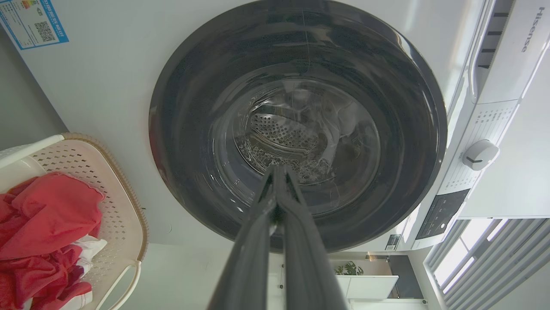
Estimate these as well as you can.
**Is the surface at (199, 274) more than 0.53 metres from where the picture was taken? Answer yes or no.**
Yes.

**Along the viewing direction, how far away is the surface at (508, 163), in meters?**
0.376 metres.

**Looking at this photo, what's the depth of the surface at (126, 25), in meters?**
0.279 metres.

